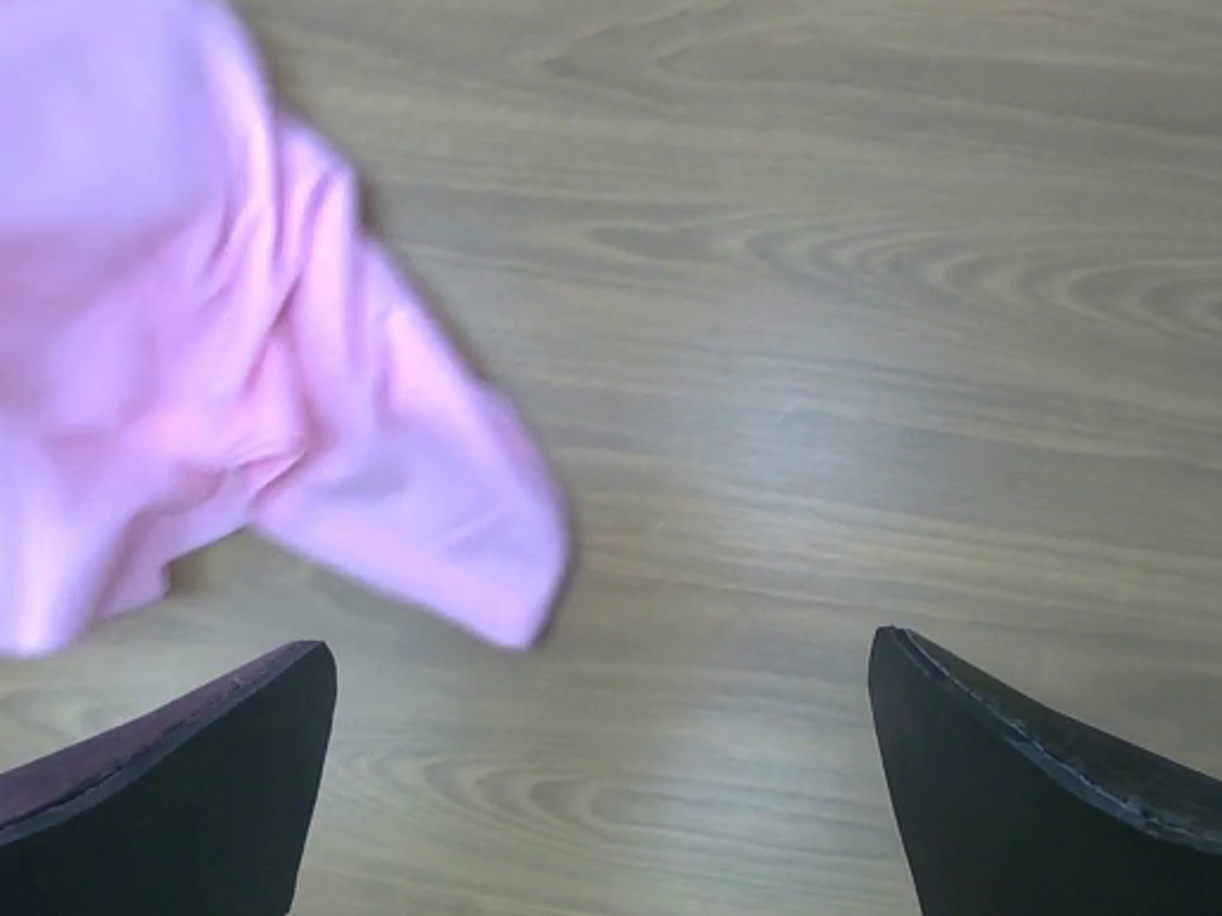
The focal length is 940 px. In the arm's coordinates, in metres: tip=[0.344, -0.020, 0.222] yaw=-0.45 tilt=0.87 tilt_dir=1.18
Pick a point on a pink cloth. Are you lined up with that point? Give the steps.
Pink cloth: pixel (143, 347)
Going straight down, the gripper lands at: (656, 581)
Error right in the image ~ -0.192 m
Error up in the image ~ 0.090 m
Image right, in the arm's axes = (cos(yaw), sin(yaw)) = (cos(-0.45), sin(-0.45)) = (0.900, -0.435)
Image up, in the arm's axes = (-sin(yaw), cos(yaw)) = (0.435, 0.900)
Move = error right * image right + error up * image up = -0.192 * (0.900, -0.435) + 0.090 * (0.435, 0.900) = (-0.134, 0.165) m
Goal = tip + move = (0.344, -0.020) + (-0.134, 0.165) = (0.210, 0.145) m
Length of the move = sqrt((-0.134)**2 + 0.165**2) = 0.213 m
Lined up (within 0.02 m)? 0.213 >= 0.02, so no
